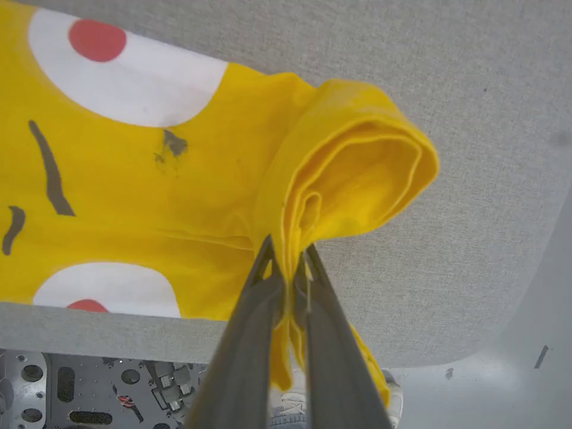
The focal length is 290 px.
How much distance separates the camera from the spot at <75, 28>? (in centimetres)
12.3 cm
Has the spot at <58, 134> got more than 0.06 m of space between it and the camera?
Yes
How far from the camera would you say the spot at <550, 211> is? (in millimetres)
235 mm
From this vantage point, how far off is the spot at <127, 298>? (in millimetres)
169 mm
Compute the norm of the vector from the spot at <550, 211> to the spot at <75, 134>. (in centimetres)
33.0 cm
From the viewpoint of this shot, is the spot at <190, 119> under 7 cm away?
No
